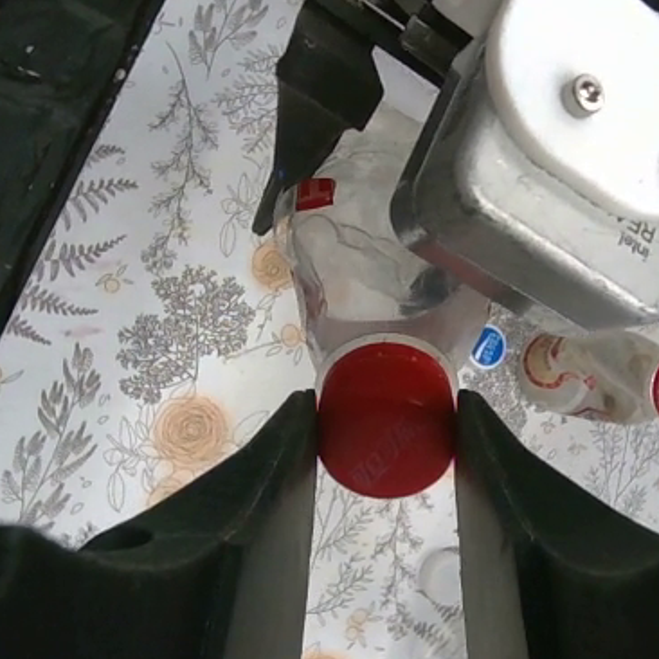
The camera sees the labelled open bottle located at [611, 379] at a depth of 397 mm.
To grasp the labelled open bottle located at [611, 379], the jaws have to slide right.
